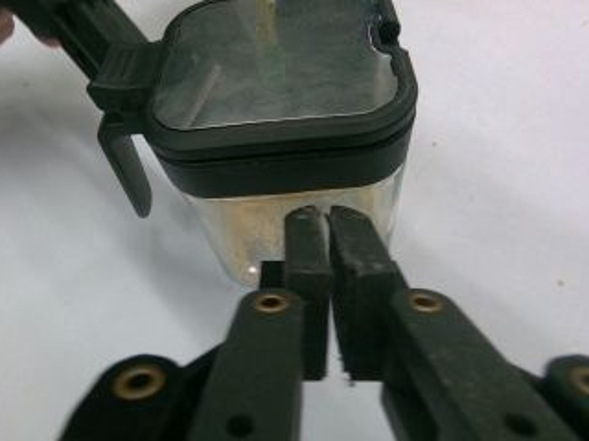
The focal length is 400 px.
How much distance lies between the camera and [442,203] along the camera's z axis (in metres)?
0.184

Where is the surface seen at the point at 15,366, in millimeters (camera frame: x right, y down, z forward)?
(-115, 60, 163)

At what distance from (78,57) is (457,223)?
172 millimetres

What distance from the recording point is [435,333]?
0.061 m

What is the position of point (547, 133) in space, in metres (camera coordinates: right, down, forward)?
(0.127, -0.044, 0.200)

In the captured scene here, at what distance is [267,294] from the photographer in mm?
70

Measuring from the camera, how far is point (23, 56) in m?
0.294

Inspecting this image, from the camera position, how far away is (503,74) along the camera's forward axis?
0.227 m

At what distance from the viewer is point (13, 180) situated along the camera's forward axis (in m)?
0.224

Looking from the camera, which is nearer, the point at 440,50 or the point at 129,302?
the point at 129,302

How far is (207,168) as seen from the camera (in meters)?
0.106

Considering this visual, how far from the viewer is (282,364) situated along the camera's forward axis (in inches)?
2.15

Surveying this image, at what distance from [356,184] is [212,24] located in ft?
0.216

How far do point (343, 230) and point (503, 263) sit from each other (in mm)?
107

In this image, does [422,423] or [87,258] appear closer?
[422,423]

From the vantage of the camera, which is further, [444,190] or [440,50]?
[440,50]

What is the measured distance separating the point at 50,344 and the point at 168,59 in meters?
0.132

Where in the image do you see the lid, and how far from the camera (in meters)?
(278, 111), 0.096 meters
